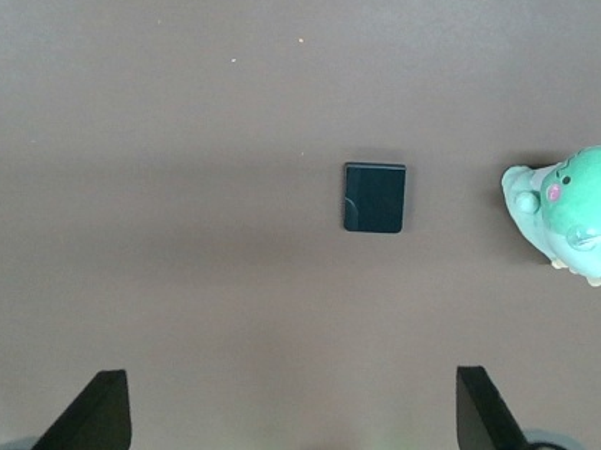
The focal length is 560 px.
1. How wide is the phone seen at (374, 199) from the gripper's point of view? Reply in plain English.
From the image, the width of the phone seen at (374, 199) is estimated at 7.2 cm.
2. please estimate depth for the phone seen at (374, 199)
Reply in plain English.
Relative to the camera, the phone seen at (374, 199) sits at a depth of 66.7 cm.
